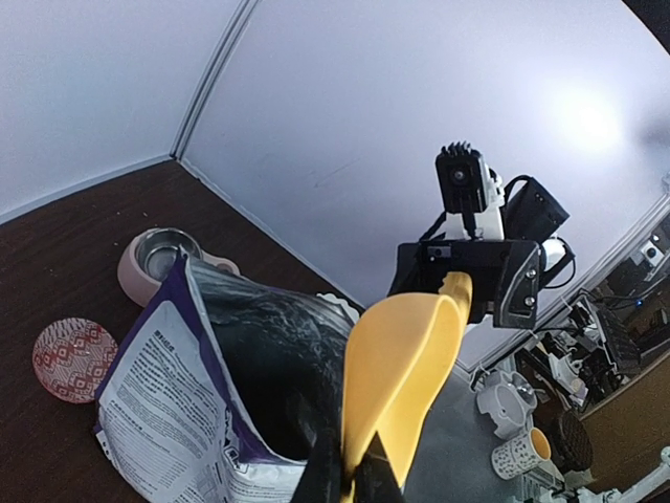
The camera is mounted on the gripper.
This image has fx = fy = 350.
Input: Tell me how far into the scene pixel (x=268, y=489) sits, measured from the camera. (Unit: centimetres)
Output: I'd say 20.4 centimetres.
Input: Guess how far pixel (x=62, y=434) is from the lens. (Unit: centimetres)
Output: 29.7 centimetres or so.
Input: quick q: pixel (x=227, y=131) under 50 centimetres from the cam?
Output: no
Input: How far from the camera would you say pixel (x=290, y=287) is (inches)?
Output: The depth is 29.5 inches.
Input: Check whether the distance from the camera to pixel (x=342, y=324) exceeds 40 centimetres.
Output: no
